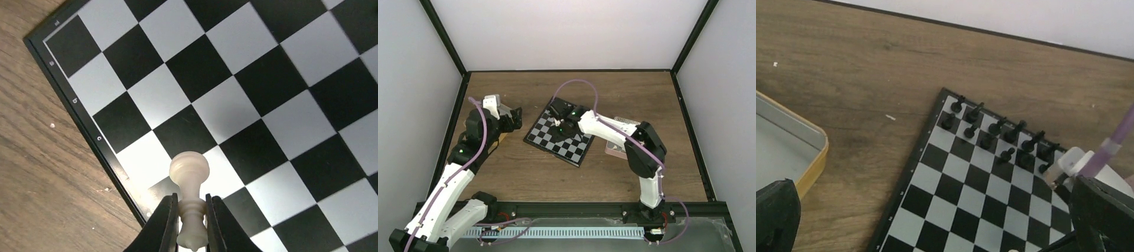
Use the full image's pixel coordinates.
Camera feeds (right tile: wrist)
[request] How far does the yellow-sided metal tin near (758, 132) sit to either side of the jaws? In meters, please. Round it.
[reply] 0.21 m left
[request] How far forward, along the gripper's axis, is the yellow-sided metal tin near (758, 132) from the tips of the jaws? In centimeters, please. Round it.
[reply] 22 cm
